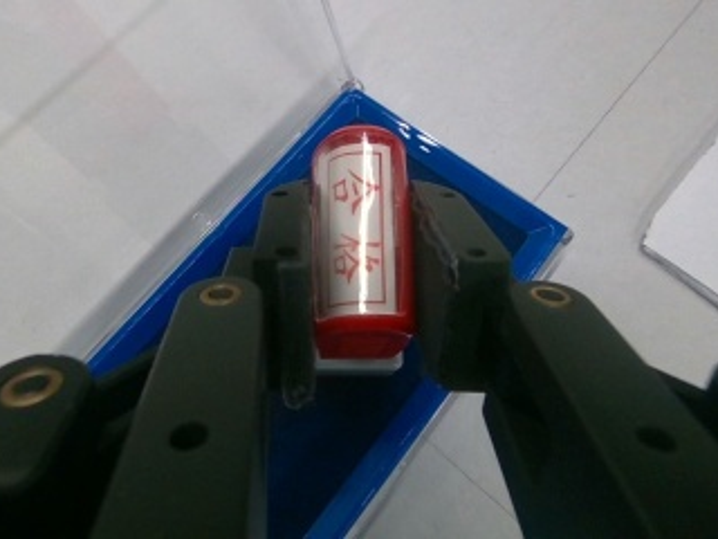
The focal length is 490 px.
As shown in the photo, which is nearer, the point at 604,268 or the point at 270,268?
the point at 270,268

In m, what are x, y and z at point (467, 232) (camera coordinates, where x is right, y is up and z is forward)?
(0.020, 0.007, 0.092)

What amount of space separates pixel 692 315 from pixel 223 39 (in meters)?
0.191

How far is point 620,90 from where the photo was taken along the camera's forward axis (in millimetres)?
184

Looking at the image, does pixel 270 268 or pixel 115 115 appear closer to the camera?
pixel 270 268

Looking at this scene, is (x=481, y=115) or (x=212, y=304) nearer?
(x=212, y=304)

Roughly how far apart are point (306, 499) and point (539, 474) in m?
0.074

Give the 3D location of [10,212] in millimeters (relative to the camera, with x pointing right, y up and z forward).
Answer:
(-122, 20, 162)

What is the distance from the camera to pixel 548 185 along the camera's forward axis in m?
0.171

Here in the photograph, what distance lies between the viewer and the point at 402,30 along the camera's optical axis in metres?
0.190

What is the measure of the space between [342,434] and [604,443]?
8.6 cm

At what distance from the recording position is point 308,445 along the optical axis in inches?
5.05

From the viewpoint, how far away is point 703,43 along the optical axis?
191 millimetres

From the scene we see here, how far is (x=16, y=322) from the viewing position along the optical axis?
0.150 metres

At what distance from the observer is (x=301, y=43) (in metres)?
0.187

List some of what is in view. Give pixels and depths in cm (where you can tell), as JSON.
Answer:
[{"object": "open blue case", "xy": [510, 241]}, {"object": "red cylindrical stamp", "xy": [360, 245], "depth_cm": 10.1}]

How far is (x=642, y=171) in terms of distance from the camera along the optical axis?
0.174 meters

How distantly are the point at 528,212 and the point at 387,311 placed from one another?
72 mm
